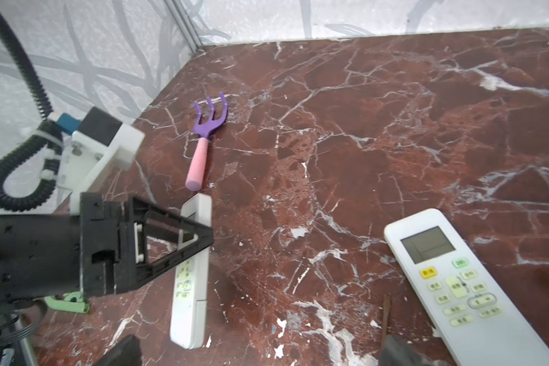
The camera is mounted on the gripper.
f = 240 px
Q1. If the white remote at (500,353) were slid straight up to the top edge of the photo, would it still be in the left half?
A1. no

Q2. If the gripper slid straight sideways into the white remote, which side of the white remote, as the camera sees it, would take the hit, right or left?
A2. left

